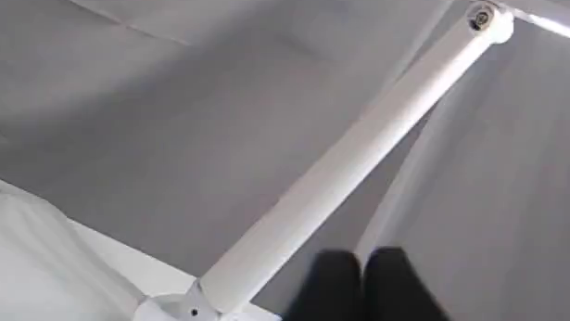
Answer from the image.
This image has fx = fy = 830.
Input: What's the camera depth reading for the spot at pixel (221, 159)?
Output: 1.40 metres
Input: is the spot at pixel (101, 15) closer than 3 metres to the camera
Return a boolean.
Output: True
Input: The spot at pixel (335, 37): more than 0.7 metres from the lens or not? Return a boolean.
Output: True
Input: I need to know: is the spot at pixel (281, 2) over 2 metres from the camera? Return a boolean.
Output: False
